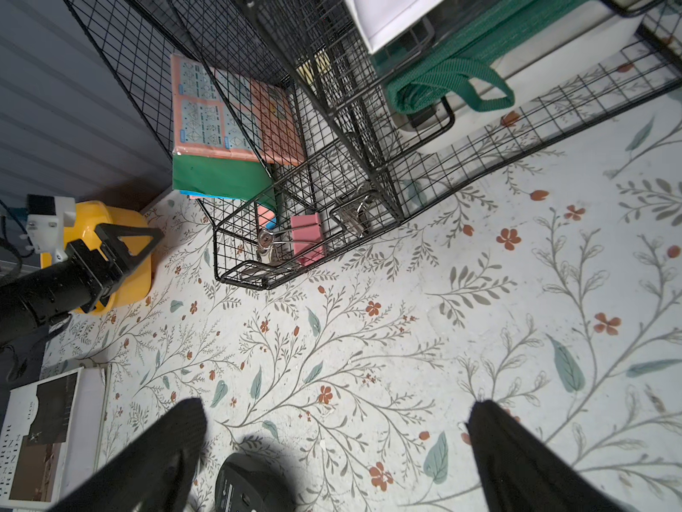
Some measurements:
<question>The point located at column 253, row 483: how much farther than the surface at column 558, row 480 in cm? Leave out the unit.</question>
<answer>19.9</answer>
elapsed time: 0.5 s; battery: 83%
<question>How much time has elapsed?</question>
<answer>0.5 s</answer>
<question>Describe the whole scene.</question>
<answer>A pale surface patterned with leafy stems and small reddish flowers fills much of the view, seen at a tilt. A black wire mesh organizer at the top holds a pink and green packet, a green fabric item with a strap, and some small metal clips. On the left are a yellow object, a black cylindrical device and a white-framed item, and two dark gripper fingers show at the bottom.</answer>
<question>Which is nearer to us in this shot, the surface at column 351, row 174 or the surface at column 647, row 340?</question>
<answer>surface at column 647, row 340</answer>
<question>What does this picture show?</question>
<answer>It shows a tabletop with a floral pattern, with a black wire organizer holding various items and some other objects around it.</answer>
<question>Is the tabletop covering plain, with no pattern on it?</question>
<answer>No, it has a floral pattern.</answer>
